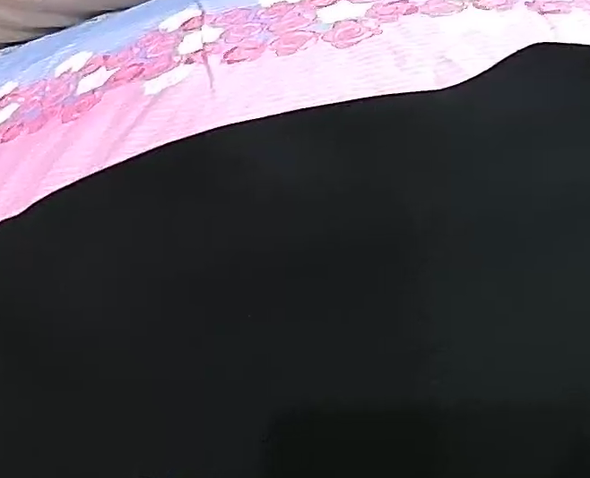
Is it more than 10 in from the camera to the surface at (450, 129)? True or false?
False.

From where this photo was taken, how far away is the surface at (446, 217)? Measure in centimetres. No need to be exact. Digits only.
18

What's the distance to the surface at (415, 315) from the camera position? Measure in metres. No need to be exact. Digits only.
0.16

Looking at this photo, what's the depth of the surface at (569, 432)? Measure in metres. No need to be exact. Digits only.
0.12

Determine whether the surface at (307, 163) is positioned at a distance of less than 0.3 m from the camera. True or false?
True.

